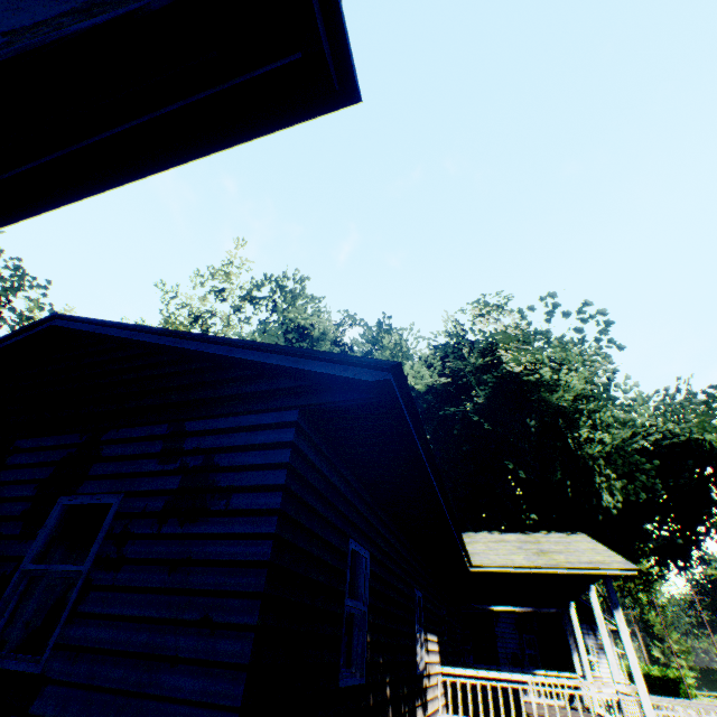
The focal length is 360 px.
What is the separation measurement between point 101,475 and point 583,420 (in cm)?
1733

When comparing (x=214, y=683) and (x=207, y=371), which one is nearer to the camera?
(x=214, y=683)

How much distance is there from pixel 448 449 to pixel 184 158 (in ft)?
66.4

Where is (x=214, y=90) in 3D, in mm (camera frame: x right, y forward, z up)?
(-701, 1746, 1307)

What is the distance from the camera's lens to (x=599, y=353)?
1998 cm

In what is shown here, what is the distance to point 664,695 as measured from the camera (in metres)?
48.2

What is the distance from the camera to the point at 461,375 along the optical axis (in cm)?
2133

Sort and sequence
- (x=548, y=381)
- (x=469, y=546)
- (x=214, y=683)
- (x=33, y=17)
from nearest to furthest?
(x=33, y=17) → (x=214, y=683) → (x=469, y=546) → (x=548, y=381)

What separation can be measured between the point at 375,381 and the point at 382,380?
0.07 meters

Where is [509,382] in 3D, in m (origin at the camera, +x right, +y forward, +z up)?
(7.89, 18.77, -1.26)

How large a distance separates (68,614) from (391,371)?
3931 mm

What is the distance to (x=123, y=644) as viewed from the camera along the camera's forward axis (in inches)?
124

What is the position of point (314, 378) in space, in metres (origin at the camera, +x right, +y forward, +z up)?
(-0.52, 4.24, -0.23)

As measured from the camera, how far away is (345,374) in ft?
11.9

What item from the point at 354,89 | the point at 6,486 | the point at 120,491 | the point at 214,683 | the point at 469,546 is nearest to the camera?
the point at 354,89

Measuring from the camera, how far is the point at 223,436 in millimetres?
4301

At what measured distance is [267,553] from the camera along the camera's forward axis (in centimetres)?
327

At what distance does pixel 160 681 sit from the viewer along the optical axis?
289cm

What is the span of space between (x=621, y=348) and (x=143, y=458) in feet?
78.0

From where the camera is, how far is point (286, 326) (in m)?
23.3

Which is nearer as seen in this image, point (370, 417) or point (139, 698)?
point (139, 698)

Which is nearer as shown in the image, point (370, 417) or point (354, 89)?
point (354, 89)

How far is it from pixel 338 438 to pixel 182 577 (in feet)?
7.29
